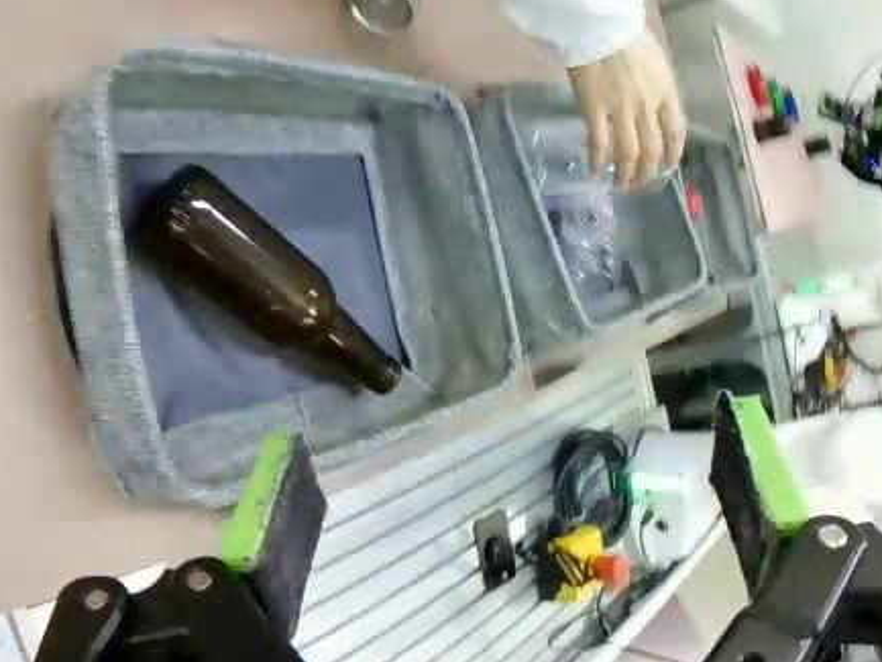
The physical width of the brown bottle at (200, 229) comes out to 5 centimetres.
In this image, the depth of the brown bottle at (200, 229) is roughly 37 centimetres.
